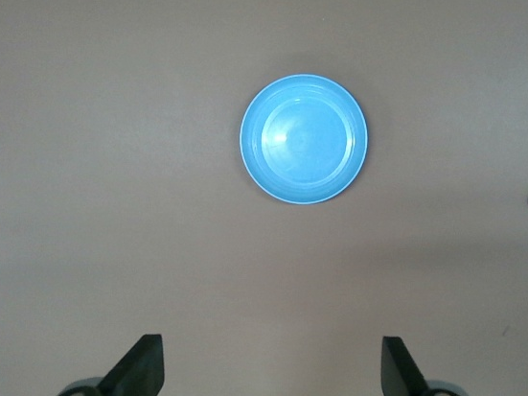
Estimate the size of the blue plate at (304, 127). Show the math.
Real size: about 20.0 cm
Opposite edges: (303, 75), (303, 203)
Apparent size = 203 - 75 = 128 px
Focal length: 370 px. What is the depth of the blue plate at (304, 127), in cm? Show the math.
Distance = focal length * real size / apparent size = 370 * 20.0 / 128 = 57.8 cm
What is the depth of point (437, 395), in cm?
10.7
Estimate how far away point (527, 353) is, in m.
0.641
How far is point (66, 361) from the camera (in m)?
0.682
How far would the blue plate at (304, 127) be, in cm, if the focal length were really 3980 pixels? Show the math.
Distance = focal length * real size / apparent size = 3980 * 20.0 / 128 = 621.9 cm
